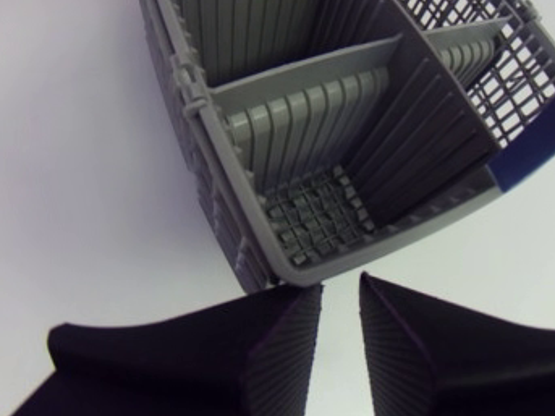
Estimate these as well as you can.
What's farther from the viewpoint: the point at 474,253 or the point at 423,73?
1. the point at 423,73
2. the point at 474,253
2
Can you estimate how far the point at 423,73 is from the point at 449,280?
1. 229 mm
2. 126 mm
2
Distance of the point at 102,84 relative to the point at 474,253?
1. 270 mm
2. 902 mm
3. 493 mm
1
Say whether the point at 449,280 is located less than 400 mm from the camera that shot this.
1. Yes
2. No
1
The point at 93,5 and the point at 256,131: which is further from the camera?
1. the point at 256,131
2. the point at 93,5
2
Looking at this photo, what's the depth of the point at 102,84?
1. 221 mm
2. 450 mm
1
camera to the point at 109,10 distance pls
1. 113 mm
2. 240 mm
2
